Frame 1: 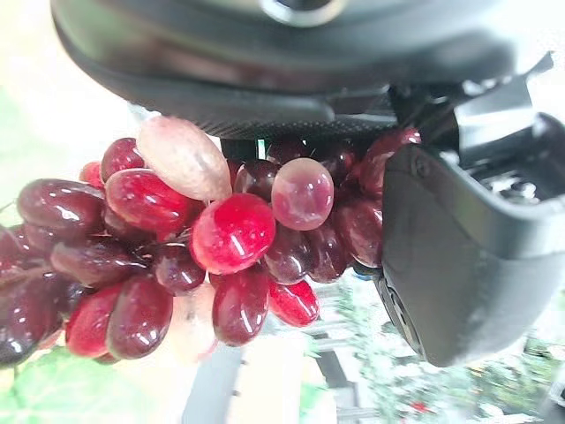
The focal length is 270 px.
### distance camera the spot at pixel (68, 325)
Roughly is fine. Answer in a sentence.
Seen from the camera, the spot at pixel (68, 325) lies at a depth of 9 centimetres.

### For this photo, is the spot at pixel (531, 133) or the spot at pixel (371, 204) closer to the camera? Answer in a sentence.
In the depth comparison of the spot at pixel (531, 133) and the spot at pixel (371, 204), the closer one is the spot at pixel (531, 133).

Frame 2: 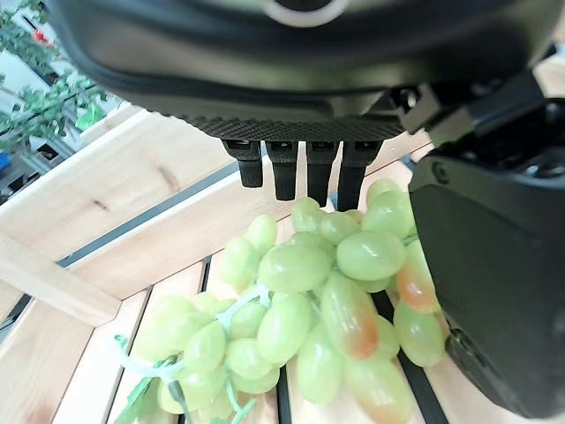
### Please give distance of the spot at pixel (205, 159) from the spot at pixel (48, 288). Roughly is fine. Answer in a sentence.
The 3D distance between the spot at pixel (205, 159) and the spot at pixel (48, 288) comes to 19 centimetres.

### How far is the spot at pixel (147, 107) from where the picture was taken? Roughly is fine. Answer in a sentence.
The distance from the camera to the spot at pixel (147, 107) is 6 centimetres.

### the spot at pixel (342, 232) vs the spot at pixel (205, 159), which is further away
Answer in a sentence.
Measured from the camera, the farther of the spot at pixel (342, 232) and the spot at pixel (205, 159) is the spot at pixel (205, 159).

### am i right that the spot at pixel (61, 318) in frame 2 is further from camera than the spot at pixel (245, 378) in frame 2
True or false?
true

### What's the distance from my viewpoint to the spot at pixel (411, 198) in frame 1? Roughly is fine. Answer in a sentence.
The image puts the spot at pixel (411, 198) in frame 1 at a depth of 6 centimetres.

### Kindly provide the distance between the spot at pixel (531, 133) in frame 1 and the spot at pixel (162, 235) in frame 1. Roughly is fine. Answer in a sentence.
The spot at pixel (162, 235) in frame 1 lies at a distance from the spot at pixel (531, 133) in frame 1 of about 10 centimetres.

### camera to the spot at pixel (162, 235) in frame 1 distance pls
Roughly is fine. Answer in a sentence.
Along the camera's viewing axis, the spot at pixel (162, 235) in frame 1 is 9 centimetres out.

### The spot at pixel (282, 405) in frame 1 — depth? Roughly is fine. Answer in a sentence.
The camera sees the spot at pixel (282, 405) in frame 1 at a depth of 58 centimetres.

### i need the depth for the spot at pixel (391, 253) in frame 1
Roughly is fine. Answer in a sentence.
The camera's distance to the spot at pixel (391, 253) in frame 1 comes out to 8 centimetres.

